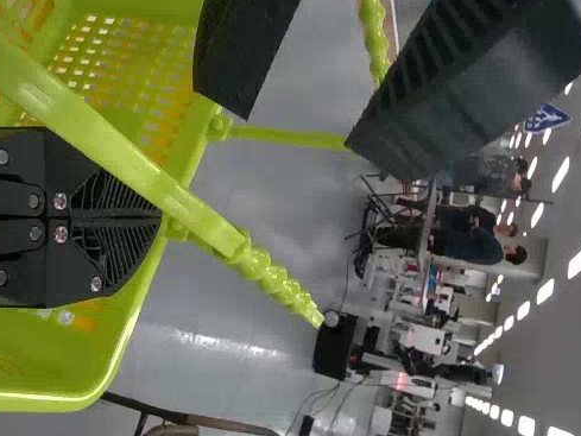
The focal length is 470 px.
Say the depth of the point at (303, 339). Tell me briefly.
Answer: It's about 3.88 m away.
So which is further, the point at (245, 361) or the point at (309, 423)? Tell me briefly.
Answer: My answer is the point at (309, 423).
what is distance between the point at (361, 341) and the point at (422, 242)
Tell me briefly.
Answer: Best guess: 1.14 m.
Which one is closer to the lens, the point at (361, 341) or the point at (196, 399), in this image? Tell me briefly.
Answer: Pretty sure it's the point at (196, 399).
